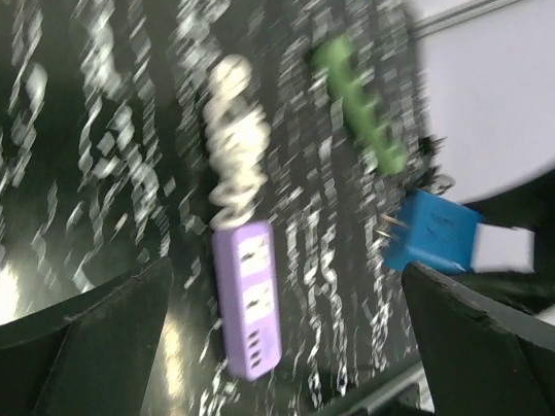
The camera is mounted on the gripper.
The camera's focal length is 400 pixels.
Operator: Does the purple power strip surpass 0.03 meters in width? Answer in JSON.
Robot: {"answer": true}
Operator: Work out how far the purple power strip seen at (244, 261) is from the blue socket block seen at (437, 236). In m, please. Answer in JSON.
Robot: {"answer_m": 0.186}
Operator: Give me a length estimate for the purple power strip. In m, please. Answer in JSON.
Robot: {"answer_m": 0.159}
Operator: Which is nearer to us in this shot, the purple power strip or the blue socket block? Answer in JSON.
Robot: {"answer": "blue socket block"}
